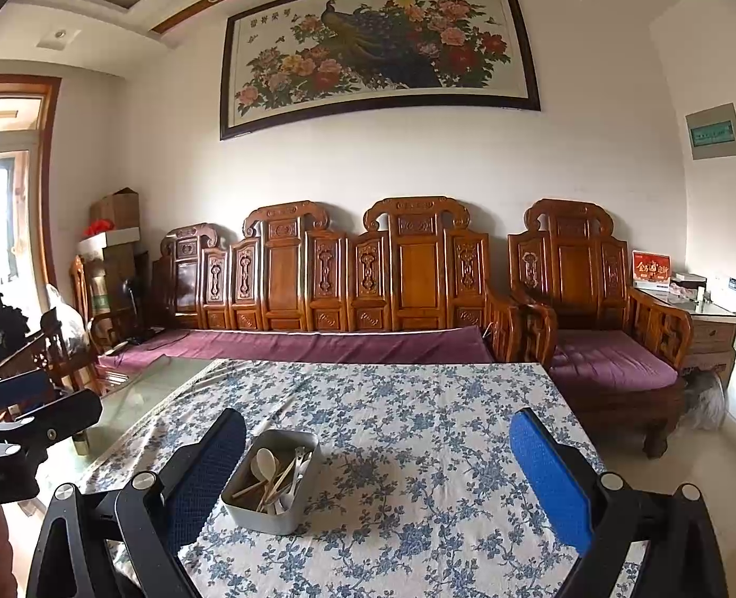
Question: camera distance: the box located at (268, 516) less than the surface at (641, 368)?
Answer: yep

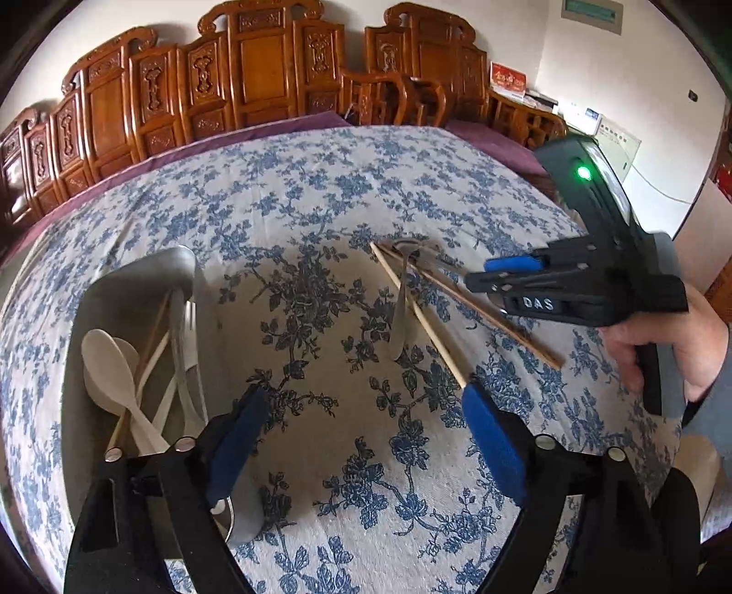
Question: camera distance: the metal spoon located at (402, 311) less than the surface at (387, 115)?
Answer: yep

